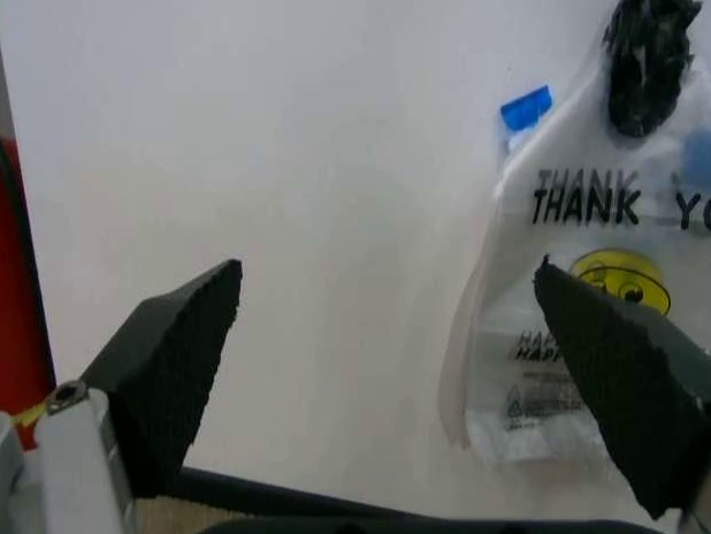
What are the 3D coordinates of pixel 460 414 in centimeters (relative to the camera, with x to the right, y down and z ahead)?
(12.8, 13.3, 44.9)

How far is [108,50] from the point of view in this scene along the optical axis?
0.47 meters

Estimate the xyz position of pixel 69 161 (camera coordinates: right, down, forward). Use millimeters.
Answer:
(-392, -108, 511)

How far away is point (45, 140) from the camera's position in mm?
509

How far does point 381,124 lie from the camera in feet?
1.49

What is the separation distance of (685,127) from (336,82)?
14.96 inches

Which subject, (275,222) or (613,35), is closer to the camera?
(613,35)

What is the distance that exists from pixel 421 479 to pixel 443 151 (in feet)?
1.17

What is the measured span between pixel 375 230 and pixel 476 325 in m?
0.15

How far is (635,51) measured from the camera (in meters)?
0.38

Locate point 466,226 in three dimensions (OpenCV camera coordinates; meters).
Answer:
(0.141, -0.039, 0.469)

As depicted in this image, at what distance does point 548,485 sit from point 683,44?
0.44 metres

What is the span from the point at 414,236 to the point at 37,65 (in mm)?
519

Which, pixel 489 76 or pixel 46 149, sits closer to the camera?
pixel 489 76

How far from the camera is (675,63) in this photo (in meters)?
0.38

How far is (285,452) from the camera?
0.57 metres

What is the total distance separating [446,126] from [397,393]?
0.28m

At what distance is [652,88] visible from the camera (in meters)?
0.39

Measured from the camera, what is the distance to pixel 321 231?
1.614 feet

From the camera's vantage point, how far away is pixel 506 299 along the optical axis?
1.413 feet

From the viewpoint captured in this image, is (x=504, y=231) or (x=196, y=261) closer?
(x=504, y=231)
